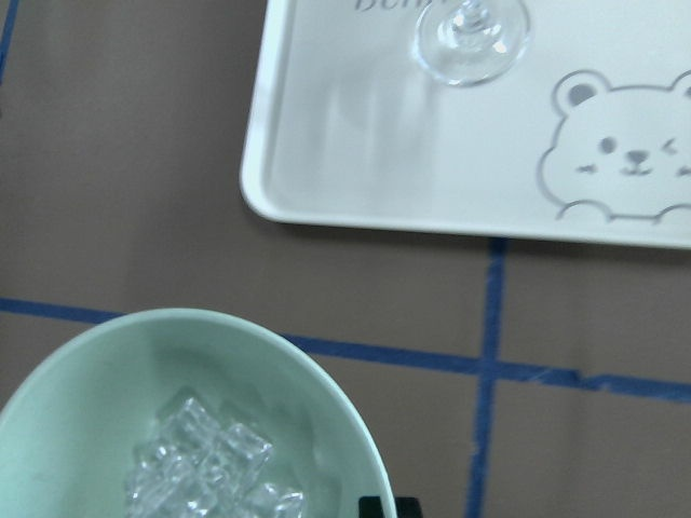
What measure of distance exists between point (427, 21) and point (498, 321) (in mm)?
195

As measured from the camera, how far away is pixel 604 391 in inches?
10.52

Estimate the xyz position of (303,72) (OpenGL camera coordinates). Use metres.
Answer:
(-0.029, 0.125, -0.338)

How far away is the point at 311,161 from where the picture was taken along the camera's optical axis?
0.33 metres

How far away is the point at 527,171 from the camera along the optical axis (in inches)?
11.56

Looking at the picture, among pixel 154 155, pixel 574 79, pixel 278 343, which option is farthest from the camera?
pixel 154 155

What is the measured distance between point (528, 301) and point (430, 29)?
182 millimetres

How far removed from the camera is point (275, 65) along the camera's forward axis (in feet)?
1.11

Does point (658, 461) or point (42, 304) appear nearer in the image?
point (658, 461)

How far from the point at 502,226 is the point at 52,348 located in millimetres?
314

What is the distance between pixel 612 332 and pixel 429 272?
0.10 metres

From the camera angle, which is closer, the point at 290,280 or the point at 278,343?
the point at 278,343

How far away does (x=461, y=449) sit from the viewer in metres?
0.28

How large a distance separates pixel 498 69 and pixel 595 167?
0.275ft

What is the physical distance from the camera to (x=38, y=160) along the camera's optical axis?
380 mm

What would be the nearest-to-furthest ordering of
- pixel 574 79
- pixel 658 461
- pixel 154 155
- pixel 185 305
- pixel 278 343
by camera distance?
pixel 278 343 < pixel 658 461 < pixel 574 79 < pixel 185 305 < pixel 154 155

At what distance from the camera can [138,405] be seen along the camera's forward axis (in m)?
0.19

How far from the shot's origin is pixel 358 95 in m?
0.33

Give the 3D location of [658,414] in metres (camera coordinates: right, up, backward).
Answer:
(0.162, -0.082, -0.260)

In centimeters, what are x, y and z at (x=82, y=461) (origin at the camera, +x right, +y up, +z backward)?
(-9.7, -7.5, -18.4)

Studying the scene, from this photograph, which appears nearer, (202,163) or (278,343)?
(278,343)

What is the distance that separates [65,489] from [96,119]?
11.12 inches

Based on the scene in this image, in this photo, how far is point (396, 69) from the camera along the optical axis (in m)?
0.32
